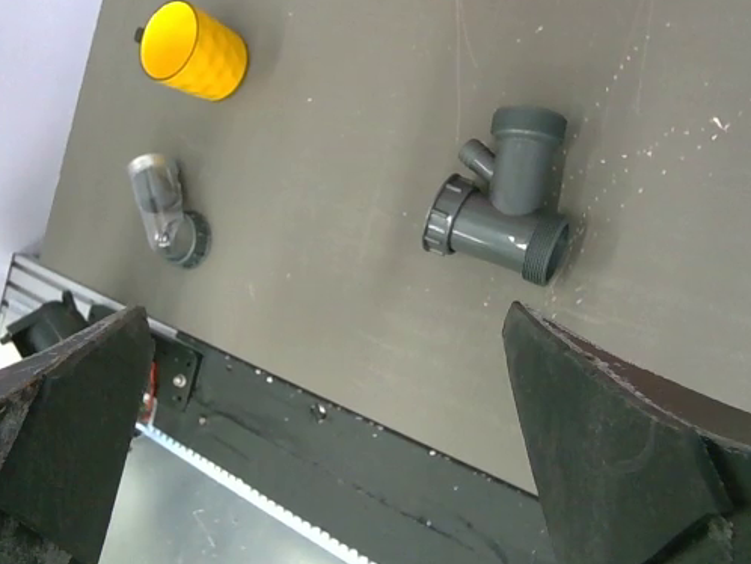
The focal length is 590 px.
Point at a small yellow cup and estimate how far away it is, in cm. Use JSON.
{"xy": [190, 53], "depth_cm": 60.4}
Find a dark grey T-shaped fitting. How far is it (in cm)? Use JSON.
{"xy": [502, 226], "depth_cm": 44.9}
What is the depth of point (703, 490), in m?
0.070
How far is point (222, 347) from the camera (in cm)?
65.0
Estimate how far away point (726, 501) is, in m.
0.066
